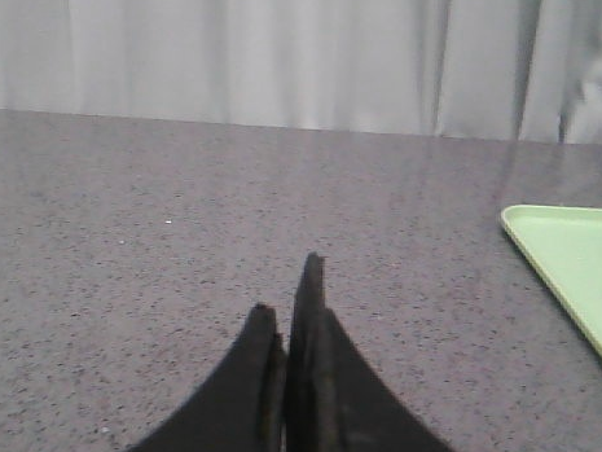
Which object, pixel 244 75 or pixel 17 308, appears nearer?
pixel 17 308

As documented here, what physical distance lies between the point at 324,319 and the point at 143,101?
71.5 centimetres

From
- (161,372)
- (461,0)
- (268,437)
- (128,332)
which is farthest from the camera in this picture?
(461,0)

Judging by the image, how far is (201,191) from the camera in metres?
0.598

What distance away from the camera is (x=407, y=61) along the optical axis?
77.6cm

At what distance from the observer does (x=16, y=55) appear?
740mm

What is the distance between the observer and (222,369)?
0.096 meters

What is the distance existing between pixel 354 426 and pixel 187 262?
410 millimetres

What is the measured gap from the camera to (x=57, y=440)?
31.3cm

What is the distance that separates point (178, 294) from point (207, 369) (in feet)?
0.272

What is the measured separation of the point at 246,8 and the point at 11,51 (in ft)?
0.913

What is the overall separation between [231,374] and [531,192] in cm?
62.1

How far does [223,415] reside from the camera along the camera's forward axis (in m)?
0.080

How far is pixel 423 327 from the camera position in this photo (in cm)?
42.3

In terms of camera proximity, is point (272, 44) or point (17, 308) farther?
point (272, 44)

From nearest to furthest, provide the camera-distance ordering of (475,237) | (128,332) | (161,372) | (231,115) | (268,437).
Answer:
(268,437), (161,372), (128,332), (475,237), (231,115)

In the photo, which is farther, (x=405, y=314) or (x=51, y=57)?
(x=51, y=57)

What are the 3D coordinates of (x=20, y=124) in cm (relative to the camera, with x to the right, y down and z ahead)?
(-32.2, -11.6, 72.8)

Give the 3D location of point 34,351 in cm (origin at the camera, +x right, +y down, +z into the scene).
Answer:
(-15.5, 7.3, 37.3)

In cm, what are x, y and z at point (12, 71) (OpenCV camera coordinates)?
(-34.0, -18.2, 74.8)

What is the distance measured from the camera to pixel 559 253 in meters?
0.531

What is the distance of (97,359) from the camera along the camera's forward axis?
37.0 centimetres

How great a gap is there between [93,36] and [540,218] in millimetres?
529
